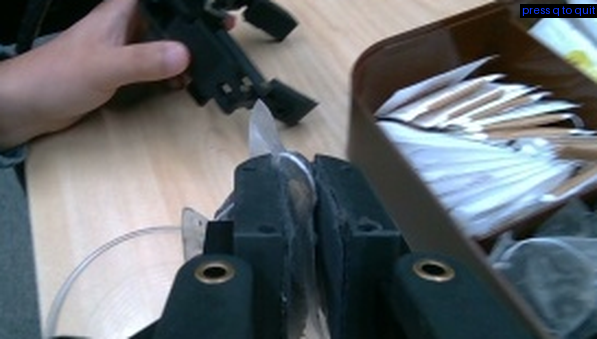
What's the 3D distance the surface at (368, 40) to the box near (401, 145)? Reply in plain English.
About 16.3cm apart.

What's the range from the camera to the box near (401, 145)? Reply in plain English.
24.7cm or so.

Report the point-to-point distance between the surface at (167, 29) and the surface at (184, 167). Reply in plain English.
Around 8.9cm.

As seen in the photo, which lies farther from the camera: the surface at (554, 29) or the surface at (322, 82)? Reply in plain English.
The surface at (322, 82) is further.

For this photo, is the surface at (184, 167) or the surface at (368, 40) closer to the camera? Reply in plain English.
Going with the surface at (184, 167).

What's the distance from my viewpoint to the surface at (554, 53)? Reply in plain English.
Depth: 28.7cm.

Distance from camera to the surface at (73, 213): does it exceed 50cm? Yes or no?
No

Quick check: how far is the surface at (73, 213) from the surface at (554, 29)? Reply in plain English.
It's about 32.2cm.

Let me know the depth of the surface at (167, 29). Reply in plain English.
It's 27.2cm away.

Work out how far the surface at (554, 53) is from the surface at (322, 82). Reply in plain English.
~14.7cm

